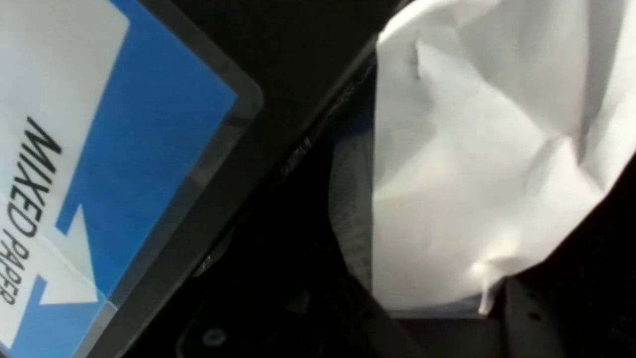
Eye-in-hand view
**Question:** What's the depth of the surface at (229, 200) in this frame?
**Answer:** 0.125 m

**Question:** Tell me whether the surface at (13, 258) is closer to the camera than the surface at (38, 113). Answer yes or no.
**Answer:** no

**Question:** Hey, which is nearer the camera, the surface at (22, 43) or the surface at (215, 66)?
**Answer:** the surface at (215, 66)

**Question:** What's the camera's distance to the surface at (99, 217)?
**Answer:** 0.151 m

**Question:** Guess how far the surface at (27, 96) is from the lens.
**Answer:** 0.137 m

